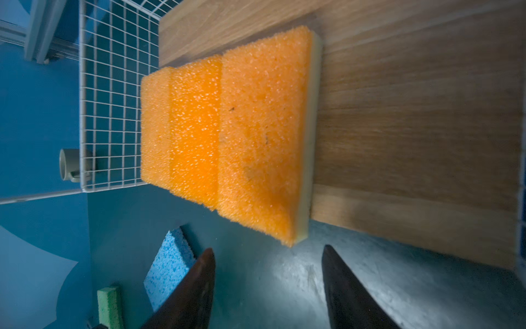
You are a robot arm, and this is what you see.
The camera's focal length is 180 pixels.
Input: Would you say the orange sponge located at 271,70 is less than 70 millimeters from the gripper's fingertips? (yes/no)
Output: No.
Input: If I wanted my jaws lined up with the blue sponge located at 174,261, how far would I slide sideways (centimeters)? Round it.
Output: That's 11 centimeters left.
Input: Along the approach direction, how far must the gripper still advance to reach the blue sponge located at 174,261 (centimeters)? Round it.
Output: Around 8 centimeters forward.
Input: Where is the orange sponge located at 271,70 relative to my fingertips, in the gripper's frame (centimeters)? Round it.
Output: You'd move 1 centimeter right, 8 centimeters up and 6 centimeters forward.
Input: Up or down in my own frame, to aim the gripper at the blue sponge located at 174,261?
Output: For pointing at the blue sponge located at 174,261, the required vertical shift in the gripper frame is down.
